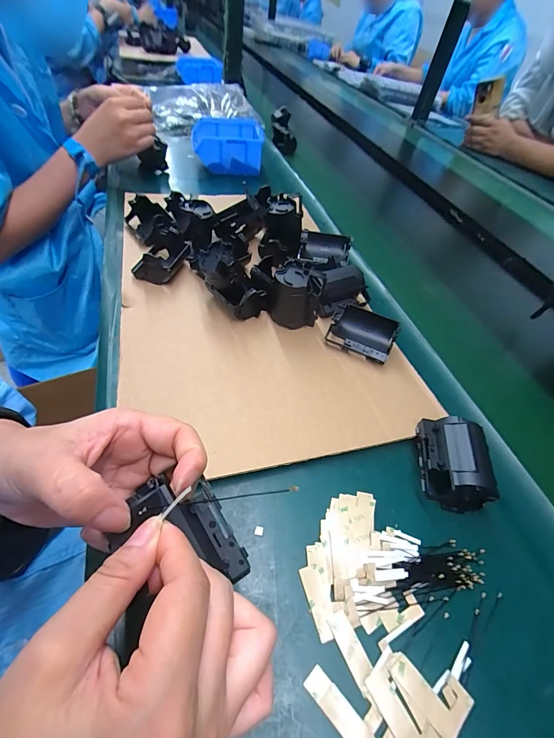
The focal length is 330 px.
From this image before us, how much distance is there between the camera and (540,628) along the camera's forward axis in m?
0.230

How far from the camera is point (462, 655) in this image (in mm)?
214

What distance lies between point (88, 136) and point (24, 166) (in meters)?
0.123

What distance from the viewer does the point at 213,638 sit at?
4.93 inches

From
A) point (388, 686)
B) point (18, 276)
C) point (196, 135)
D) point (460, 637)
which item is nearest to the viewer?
point (388, 686)

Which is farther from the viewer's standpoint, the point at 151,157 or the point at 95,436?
the point at 151,157

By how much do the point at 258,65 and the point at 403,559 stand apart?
239.5 cm

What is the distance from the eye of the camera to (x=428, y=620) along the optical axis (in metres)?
0.224

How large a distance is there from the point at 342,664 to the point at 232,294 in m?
0.328

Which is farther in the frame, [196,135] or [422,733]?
[196,135]

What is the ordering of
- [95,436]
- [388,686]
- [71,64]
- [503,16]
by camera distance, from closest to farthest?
1. [95,436]
2. [388,686]
3. [71,64]
4. [503,16]

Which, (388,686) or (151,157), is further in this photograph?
(151,157)

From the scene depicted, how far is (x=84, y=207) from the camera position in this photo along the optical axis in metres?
0.633

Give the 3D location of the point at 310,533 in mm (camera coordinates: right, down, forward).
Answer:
(25, 124, 250)

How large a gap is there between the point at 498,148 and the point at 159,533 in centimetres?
135.3

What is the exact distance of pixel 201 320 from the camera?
1.273ft

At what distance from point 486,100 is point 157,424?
4.323 ft

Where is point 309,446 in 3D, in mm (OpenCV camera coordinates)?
(28, 67, 286)

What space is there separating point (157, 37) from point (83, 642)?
165.8cm

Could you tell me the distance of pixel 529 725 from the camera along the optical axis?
19.7 centimetres

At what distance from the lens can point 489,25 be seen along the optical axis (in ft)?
4.875

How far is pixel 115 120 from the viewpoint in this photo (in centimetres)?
54.7

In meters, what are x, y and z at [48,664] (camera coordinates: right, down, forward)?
(-0.071, 0.092, 0.104)
